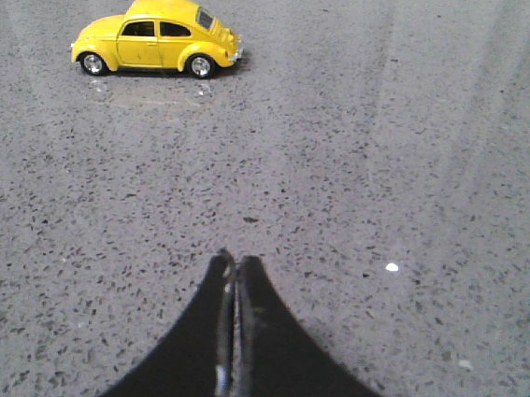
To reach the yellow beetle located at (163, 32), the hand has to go left.
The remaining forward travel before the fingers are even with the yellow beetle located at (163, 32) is 20 centimetres.
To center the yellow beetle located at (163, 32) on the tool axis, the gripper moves 4 centimetres to the left and 5 centimetres up.
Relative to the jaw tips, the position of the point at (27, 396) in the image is lower.
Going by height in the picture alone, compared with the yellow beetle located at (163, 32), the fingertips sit lower.
